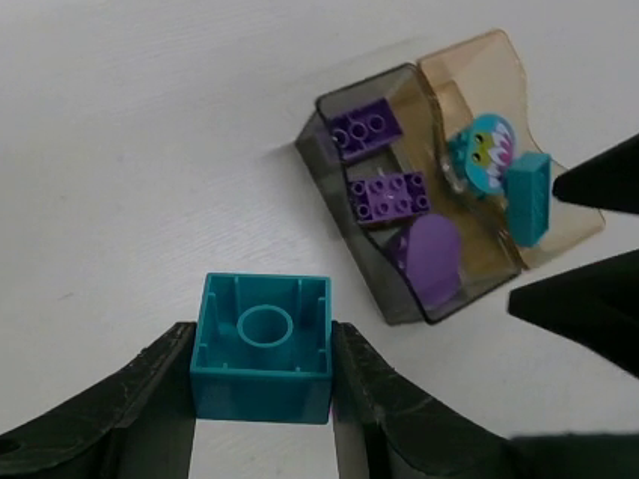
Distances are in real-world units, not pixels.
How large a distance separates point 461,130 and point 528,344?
6.69 inches

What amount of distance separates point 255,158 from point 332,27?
0.13 metres

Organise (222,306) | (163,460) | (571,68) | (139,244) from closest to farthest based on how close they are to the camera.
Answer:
1. (163,460)
2. (222,306)
3. (139,244)
4. (571,68)

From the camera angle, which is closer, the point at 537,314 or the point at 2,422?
the point at 537,314

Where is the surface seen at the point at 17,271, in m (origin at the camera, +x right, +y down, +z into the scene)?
(-0.186, 0.020, 0.351)

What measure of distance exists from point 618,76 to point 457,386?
325 mm

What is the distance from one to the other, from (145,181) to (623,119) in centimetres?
41.5

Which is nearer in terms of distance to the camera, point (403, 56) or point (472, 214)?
point (472, 214)

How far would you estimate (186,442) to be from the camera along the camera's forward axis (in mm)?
122

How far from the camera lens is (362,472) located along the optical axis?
8.0 cm

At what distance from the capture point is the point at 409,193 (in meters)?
0.43

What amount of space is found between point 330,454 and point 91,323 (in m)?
0.18

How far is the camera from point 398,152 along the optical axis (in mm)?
453

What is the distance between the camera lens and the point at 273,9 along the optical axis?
1.477ft

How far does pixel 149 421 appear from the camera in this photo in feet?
0.30

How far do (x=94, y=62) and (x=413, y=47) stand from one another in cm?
24.5

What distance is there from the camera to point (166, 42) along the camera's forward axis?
41.7 centimetres

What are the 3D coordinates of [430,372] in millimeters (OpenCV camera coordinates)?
(79, 96, 424)

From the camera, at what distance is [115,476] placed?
0.07m

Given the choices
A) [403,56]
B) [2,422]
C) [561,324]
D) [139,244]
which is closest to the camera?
[561,324]

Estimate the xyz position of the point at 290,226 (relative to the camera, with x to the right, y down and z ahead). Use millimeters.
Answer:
(-21, -9, 415)

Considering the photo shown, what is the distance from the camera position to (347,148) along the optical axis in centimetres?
42.8

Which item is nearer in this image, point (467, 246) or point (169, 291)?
point (169, 291)
